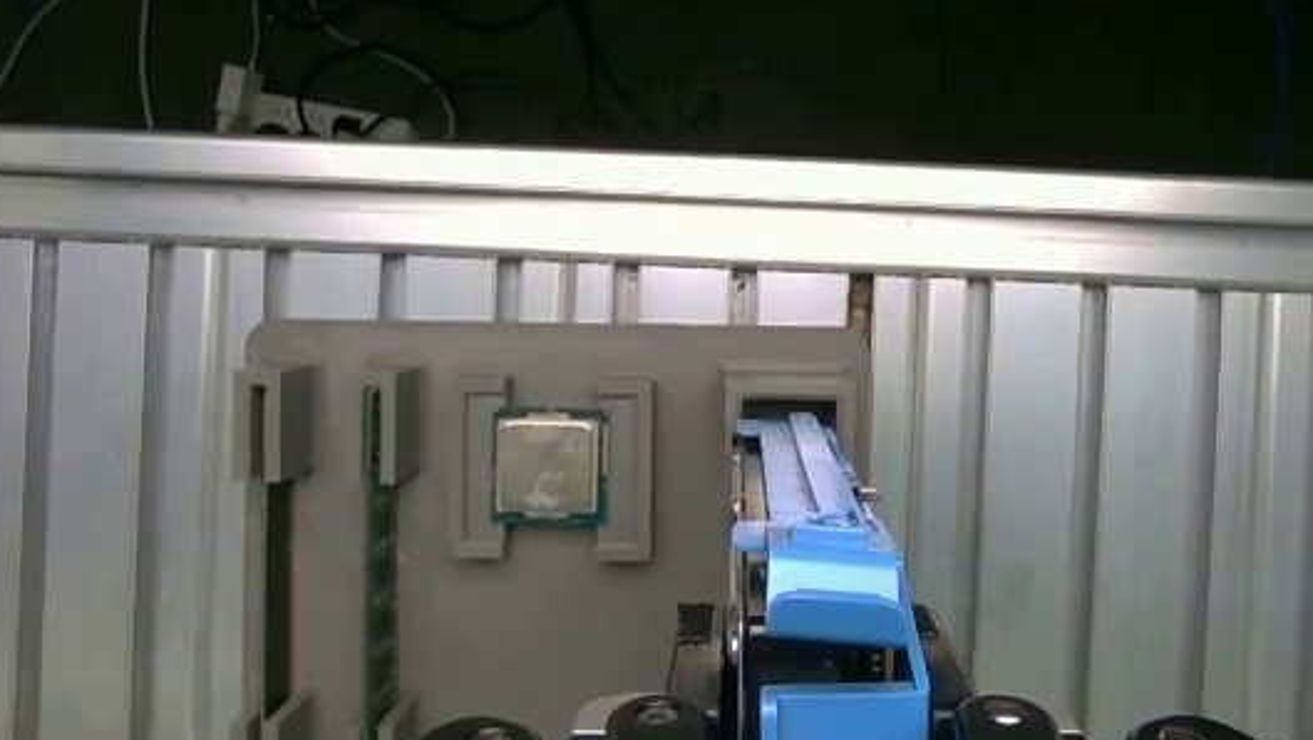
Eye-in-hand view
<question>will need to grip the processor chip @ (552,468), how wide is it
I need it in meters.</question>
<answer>About 0.036 m</answer>
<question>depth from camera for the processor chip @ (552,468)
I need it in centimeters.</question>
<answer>About 31.3 cm</answer>
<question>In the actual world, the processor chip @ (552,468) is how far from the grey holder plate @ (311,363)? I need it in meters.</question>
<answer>About 0.089 m</answer>
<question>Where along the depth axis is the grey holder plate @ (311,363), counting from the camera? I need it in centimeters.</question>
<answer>About 32.3 cm</answer>
